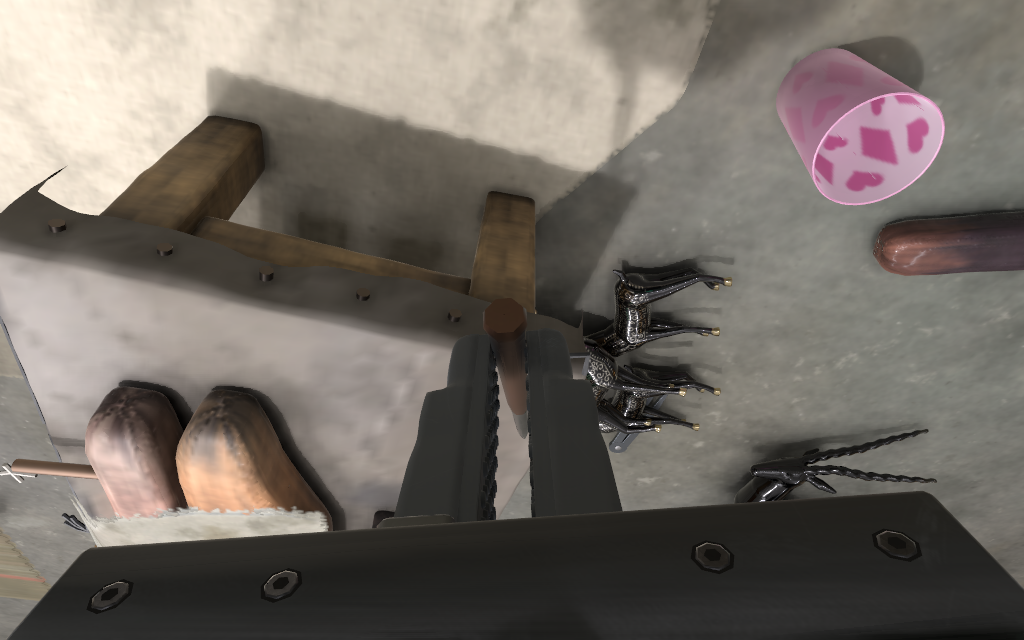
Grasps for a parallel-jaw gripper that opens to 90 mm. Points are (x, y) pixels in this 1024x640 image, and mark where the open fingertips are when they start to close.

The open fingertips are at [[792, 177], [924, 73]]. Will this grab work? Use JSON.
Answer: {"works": true}

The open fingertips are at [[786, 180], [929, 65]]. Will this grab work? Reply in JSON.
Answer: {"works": true}

